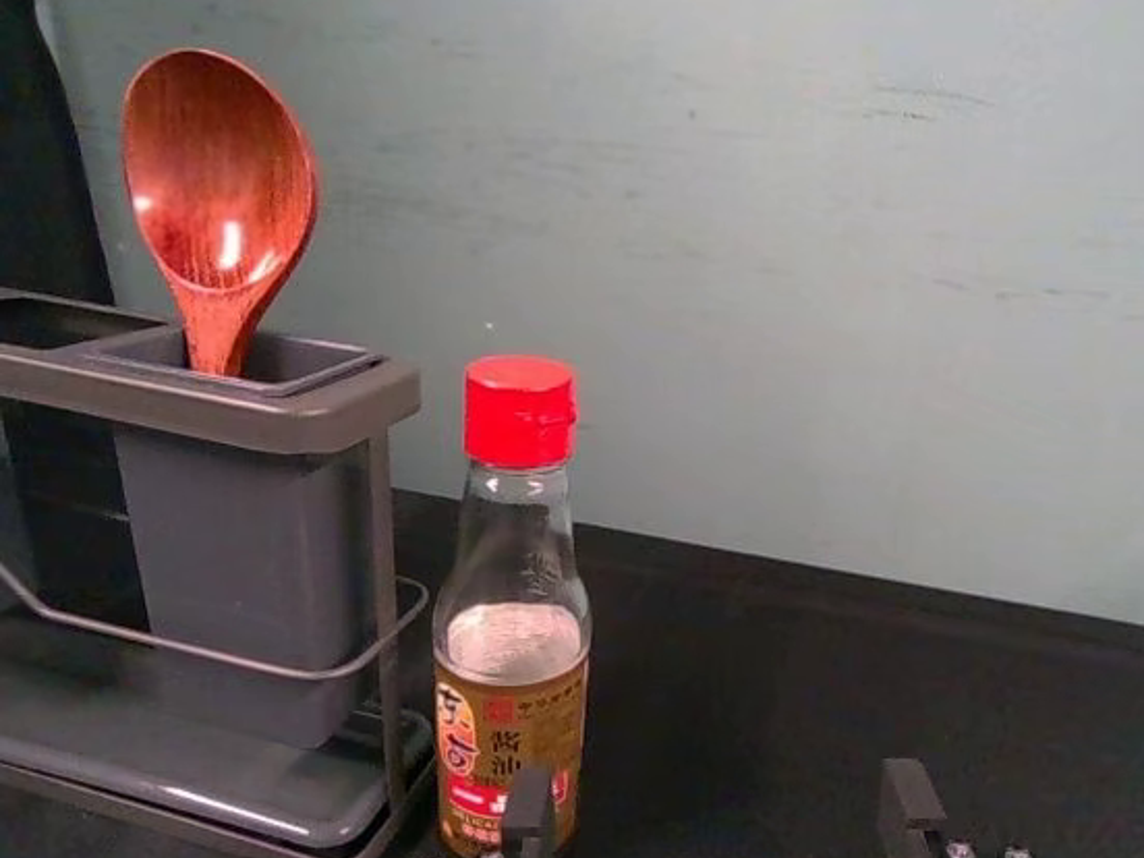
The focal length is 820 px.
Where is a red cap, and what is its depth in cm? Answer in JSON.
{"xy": [519, 394], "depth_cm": 20.2}
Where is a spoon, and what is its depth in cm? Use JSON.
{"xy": [218, 156], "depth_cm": 23.9}
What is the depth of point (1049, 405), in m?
0.731
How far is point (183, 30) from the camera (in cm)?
75.0
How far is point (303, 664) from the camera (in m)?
0.242
